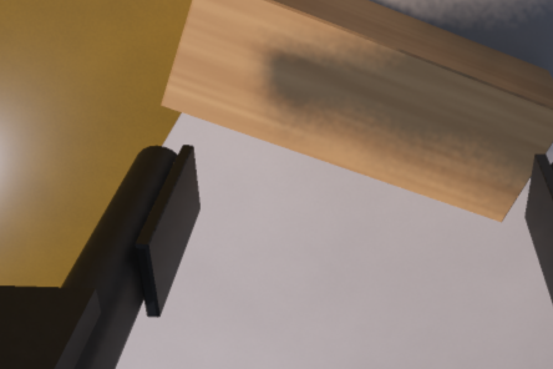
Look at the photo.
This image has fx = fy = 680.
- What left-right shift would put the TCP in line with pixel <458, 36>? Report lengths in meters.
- The off-center distance of pixel <458, 36> from the gripper centerline is 0.030m right.
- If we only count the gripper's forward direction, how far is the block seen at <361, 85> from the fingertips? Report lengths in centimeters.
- Along the gripper's pointing direction, the block seen at <361, 85> lies ahead of the fingertips by 5.8cm.
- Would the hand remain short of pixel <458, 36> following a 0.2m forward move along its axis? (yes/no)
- No
